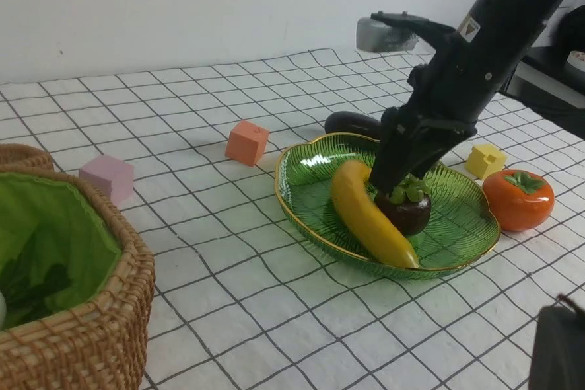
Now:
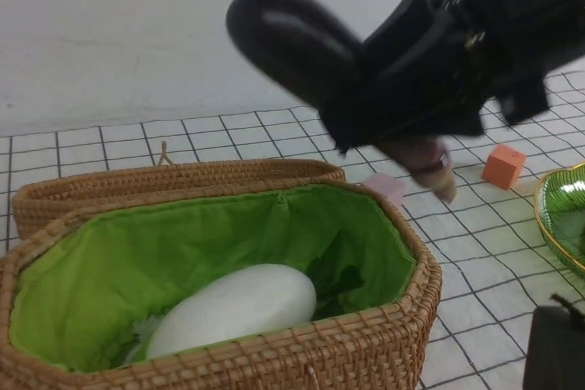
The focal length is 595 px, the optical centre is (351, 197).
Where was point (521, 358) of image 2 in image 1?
[259, 335]
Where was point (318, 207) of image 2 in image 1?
[6, 199]
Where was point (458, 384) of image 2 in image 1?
[191, 373]
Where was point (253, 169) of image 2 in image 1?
out of view
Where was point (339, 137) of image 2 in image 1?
moved
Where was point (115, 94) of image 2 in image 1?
out of view
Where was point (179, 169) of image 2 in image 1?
out of view
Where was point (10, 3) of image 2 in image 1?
out of view
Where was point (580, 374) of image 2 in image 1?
on the gripper
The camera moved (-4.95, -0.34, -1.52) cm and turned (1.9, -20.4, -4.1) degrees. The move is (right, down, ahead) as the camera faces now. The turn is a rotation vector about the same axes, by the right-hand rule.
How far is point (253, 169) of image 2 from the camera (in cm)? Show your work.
In image 1: out of view, so can't triangulate
Depth by eye ~ 60.3 cm
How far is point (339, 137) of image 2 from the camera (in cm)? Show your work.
In image 1: it moved, so can't triangulate
Depth by eye ~ 31.9 cm
